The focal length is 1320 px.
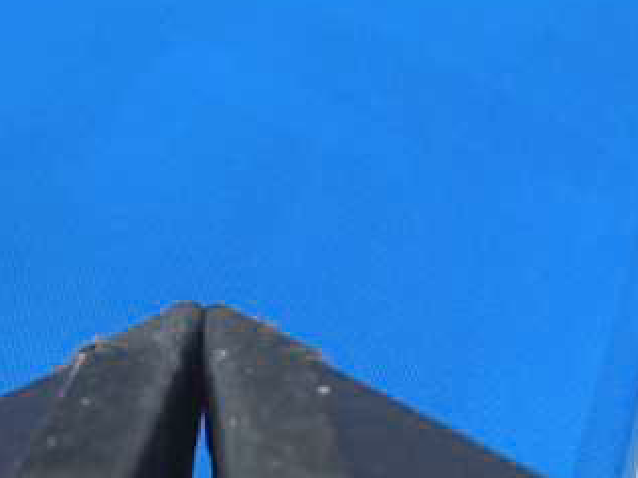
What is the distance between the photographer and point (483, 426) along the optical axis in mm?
290

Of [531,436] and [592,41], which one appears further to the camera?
[592,41]

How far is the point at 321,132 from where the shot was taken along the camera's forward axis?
1.134 feet

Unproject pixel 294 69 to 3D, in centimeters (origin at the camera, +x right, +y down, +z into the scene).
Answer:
(-0.7, -4.6, 36.1)

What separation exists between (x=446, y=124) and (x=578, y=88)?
48 mm

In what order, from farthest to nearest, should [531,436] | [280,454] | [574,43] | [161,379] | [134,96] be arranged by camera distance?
[574,43] → [134,96] → [531,436] → [161,379] → [280,454]

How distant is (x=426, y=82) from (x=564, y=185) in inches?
1.91

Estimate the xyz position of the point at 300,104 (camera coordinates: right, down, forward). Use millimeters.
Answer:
(-5, -36, 351)

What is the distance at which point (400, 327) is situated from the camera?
0.31 metres

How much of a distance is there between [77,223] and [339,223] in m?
0.06

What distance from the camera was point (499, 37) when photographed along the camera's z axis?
1.290 feet

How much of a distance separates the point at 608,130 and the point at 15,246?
17.3cm

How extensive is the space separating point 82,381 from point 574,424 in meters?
0.20

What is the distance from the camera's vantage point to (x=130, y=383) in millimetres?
112

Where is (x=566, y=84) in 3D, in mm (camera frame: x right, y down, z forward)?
(70, -44, 386)

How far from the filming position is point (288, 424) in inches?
3.94

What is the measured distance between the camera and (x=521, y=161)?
35.8 cm

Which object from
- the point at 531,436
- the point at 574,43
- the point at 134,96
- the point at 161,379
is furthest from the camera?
the point at 574,43

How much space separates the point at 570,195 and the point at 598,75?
5.5cm

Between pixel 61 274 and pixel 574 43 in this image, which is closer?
pixel 61 274

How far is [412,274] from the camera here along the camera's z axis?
0.32 meters

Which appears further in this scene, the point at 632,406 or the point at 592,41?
the point at 592,41

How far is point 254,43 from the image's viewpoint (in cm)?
36.4
